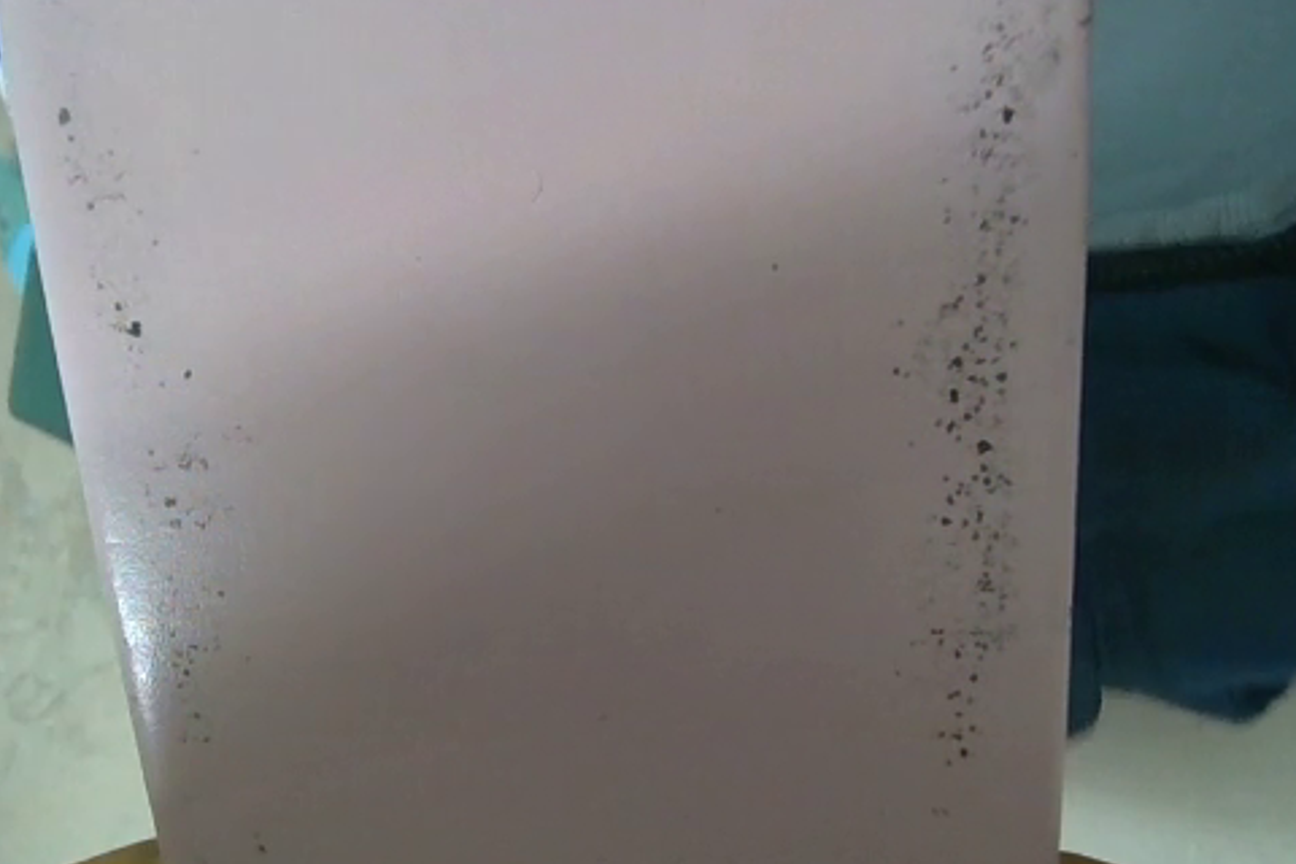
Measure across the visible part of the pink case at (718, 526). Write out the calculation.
Physical size ≈ 6.4 cm
Edges: (93, 526), (1073, 526)
Apparent size = 1073 - 93 = 980 px
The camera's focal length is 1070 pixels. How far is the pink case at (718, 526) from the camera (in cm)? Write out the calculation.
Distance from the camera = focal length · physical size / apparent size = 1070 · 6.4 / 980 = 7.0 cm
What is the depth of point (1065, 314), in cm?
6.4
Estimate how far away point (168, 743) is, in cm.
7.4
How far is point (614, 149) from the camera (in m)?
0.063
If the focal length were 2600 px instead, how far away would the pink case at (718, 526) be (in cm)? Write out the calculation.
Distance from the camera = focal length · physical size / apparent size = 2600 · 6.4 / 980 = 17.0 cm
